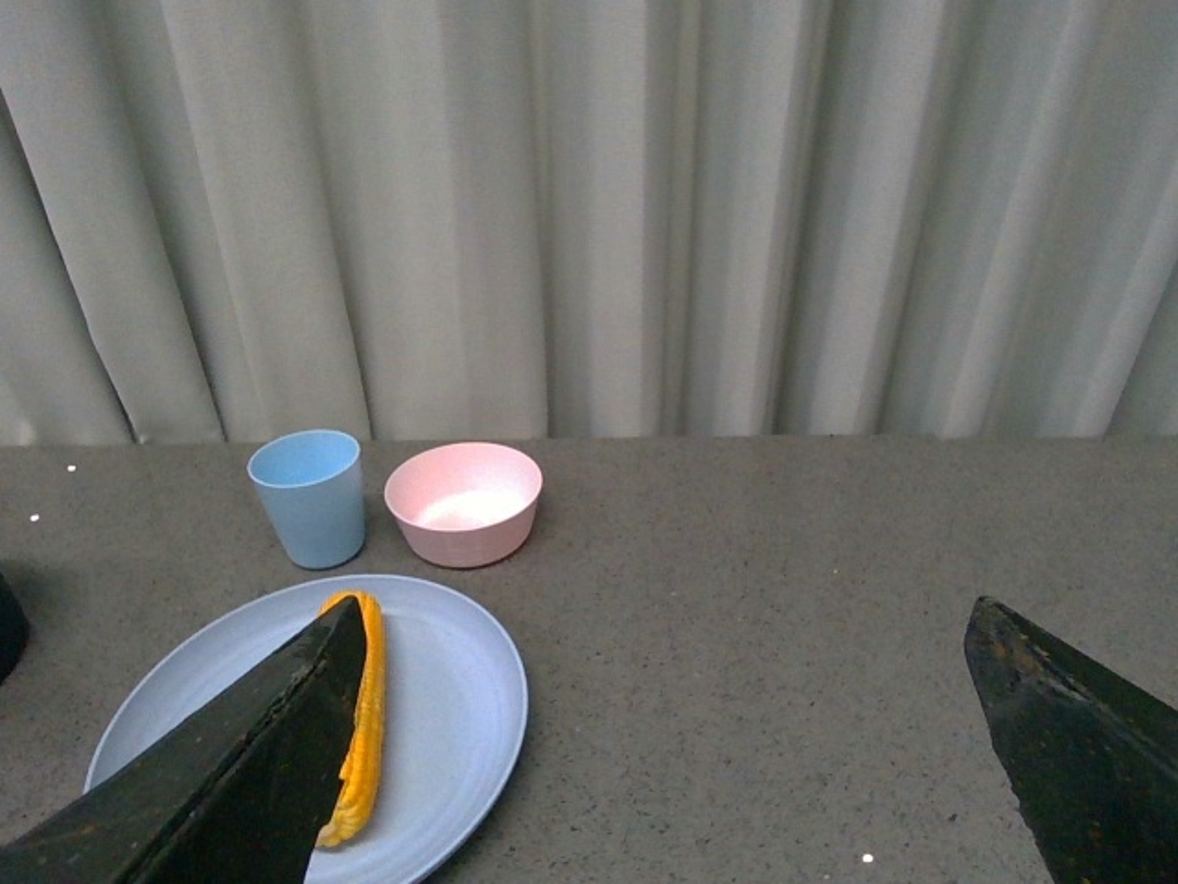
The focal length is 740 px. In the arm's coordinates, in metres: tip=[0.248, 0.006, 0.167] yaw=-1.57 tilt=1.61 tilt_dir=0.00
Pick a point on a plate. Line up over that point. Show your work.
Plate: at (455, 704)
Where the gripper would land: below the image
Error right in the image ≈ -0.093 m
Error up in the image ≈ 0.226 m
Image right, in the arm's axes = (cos(yaw), sin(yaw)) = (cos(-1.57), sin(-1.57)) = (0.001, -1.000)
Image up, in the arm's axes = (-sin(yaw), cos(yaw)) = (1.000, 0.001)
Move = error right × image right + error up × image up = -0.093 × (0.001, -1.000) + 0.226 × (1.000, 0.001) = (0.226, 0.093) m
Target = tip + move = (0.248, 0.006) + (0.226, 0.093) = (0.474, 0.099) m
Distance to move = √(0.226² + 0.093²) = 0.244 m
Lined up already (within 0.02 m)? 0.244 ≥ 0.02, so no
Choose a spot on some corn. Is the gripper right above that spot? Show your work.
Corn: at (361, 765)
Where the gripper would land: below the image
Error right in the image ≈ -0.127 m
Error up in the image ≈ 0.167 m
Image right, in the arm's axes = (cos(yaw), sin(yaw)) = (cos(-1.57), sin(-1.57)) = (0.001, -1.000)
Image up, in the arm's axes = (-sin(yaw), cos(yaw)) = (1.000, 0.001)
Move = error right × image right + error up × image up = -0.127 × (0.001, -1.000) + 0.167 × (1.000, 0.001) = (0.167, 0.127) m
Target = tip + move = (0.248, 0.006) + (0.167, 0.127) = (0.415, 0.133) m
Distance to move = √(0.167² + 0.127²) = 0.210 m
Lined up (within 0.02 m)? 0.210 ≥ 0.02, so no
